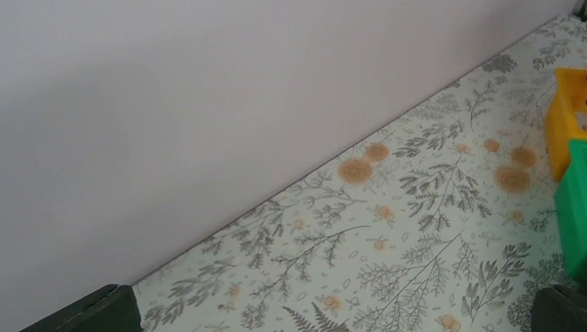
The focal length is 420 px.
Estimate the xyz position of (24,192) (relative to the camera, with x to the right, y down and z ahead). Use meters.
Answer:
(-0.188, 0.018, 0.311)

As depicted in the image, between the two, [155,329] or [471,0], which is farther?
[471,0]

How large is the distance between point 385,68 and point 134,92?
11.05 inches

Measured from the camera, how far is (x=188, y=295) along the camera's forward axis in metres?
0.420

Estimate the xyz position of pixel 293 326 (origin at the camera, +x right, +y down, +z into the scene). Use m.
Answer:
(0.001, 0.146, 0.387)

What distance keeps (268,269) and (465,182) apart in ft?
0.789

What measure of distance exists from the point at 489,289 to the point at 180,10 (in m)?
0.357

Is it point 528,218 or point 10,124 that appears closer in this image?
point 10,124

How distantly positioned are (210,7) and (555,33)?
0.595 meters

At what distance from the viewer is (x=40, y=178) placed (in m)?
0.311

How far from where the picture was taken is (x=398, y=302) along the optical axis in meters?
0.389

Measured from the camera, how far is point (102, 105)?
1.000 feet

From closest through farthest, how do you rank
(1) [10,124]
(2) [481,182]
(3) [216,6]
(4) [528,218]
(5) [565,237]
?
(1) [10,124]
(3) [216,6]
(5) [565,237]
(4) [528,218]
(2) [481,182]

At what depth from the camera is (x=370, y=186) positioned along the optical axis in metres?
0.482

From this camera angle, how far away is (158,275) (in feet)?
1.437

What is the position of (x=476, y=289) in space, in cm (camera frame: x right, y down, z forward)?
(17.3, 11.7, 38.7)

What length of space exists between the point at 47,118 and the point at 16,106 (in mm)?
19

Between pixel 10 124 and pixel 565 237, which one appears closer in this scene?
pixel 10 124

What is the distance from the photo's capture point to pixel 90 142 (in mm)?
317

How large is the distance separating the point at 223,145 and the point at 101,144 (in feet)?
0.354

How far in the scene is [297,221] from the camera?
1.514 feet

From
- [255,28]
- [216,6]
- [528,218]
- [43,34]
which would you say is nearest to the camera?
[43,34]

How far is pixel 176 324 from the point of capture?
402 mm
